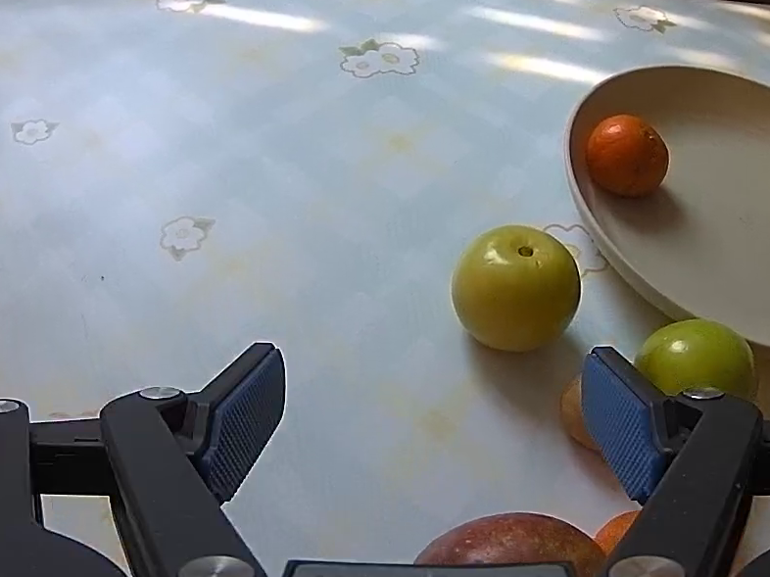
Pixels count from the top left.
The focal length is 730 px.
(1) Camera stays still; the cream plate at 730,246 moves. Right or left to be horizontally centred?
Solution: left
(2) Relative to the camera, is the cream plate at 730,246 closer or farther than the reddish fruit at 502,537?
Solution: farther
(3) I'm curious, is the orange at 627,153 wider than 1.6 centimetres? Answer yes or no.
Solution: yes
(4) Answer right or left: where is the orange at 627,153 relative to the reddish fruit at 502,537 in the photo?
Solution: right
